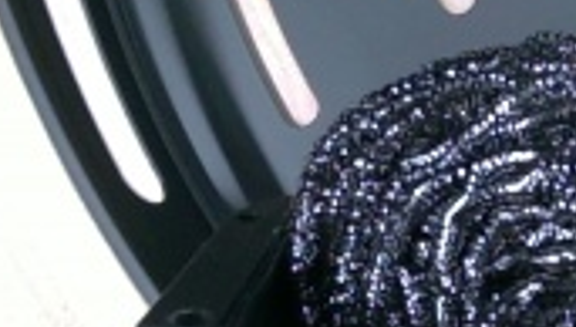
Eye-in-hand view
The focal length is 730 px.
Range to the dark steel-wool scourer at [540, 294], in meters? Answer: around 0.062 meters
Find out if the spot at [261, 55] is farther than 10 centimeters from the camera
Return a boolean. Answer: true
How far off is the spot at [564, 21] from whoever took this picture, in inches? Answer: around 5.6 inches
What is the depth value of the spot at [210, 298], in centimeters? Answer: around 7.3 centimeters
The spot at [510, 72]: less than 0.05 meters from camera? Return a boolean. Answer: false
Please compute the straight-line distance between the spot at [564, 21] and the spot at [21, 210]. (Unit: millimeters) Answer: around 128 millimeters
